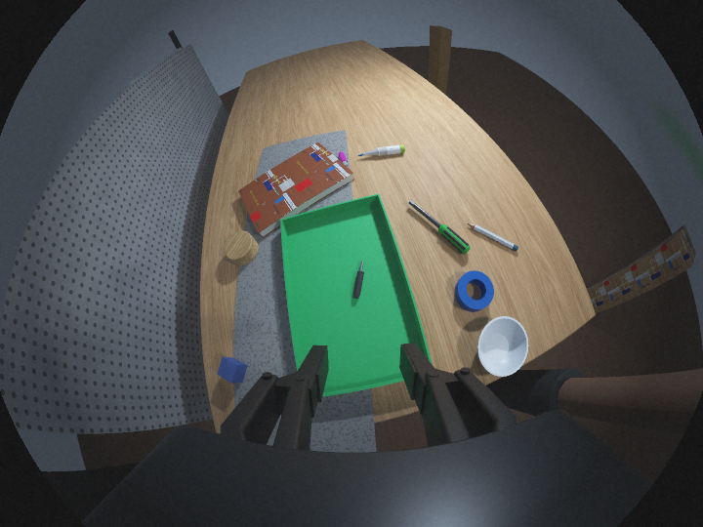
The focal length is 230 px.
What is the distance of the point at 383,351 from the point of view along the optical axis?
0.986 feet

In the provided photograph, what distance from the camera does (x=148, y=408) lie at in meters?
0.306

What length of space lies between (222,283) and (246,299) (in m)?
0.069

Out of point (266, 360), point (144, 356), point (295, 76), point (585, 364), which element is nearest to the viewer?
point (266, 360)

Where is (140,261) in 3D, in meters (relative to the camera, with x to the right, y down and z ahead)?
(-0.548, -0.006, 0.427)

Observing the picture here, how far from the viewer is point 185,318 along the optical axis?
0.557 meters

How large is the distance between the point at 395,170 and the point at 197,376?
750 mm

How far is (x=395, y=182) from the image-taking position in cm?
41.8

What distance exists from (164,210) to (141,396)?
543 mm

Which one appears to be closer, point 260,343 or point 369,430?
point 369,430

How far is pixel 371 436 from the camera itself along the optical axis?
0.256m

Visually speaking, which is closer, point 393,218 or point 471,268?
point 471,268

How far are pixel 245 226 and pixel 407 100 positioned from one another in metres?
0.559

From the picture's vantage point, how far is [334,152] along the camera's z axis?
473 millimetres

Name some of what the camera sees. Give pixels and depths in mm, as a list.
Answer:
- plug [358,282]: 334 mm
- cube [231,370]: 286 mm
- tray [329,289]: 347 mm
- pencil [494,236]: 338 mm
- screwdriver [444,231]: 345 mm
- bowl [503,345]: 275 mm

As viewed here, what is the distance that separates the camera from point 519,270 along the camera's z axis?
31.8cm

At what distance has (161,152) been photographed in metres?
0.545

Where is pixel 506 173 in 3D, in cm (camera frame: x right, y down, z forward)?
(33.4, -19.5, 39.9)
